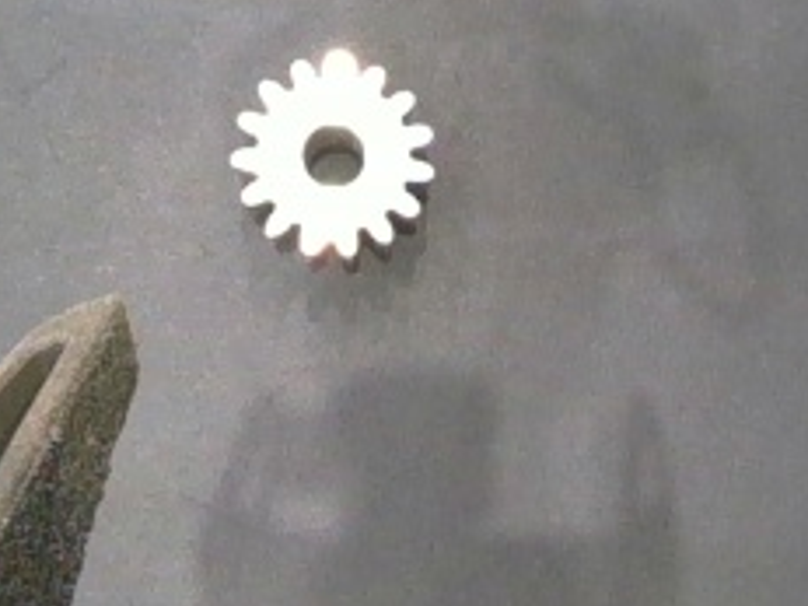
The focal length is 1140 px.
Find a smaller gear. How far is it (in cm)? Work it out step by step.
Location: (330, 166)
Edges: (259, 86), (393, 220)
Size in the image = √((393 − 259)² + (220 − 86)²) = 190 px
Real size ≈ 4.8 cm
Distance = focal length × real size / size in the image = 1140 × 4.8 / 190 = 28.8 cm
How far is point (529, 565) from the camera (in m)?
0.32
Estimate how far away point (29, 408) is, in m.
0.10
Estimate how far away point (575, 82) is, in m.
0.32
